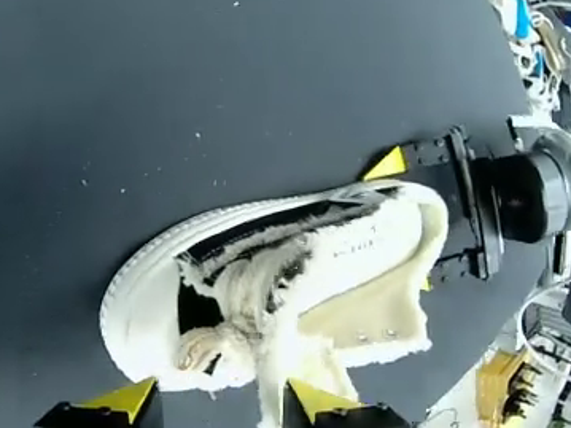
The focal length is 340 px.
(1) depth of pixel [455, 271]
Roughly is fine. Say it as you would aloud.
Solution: two hundred sixty-five millimetres
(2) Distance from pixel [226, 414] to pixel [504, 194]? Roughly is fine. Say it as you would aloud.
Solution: two hundred eighty-nine millimetres
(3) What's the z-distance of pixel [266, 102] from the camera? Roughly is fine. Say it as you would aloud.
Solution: two hundred thirty-three millimetres
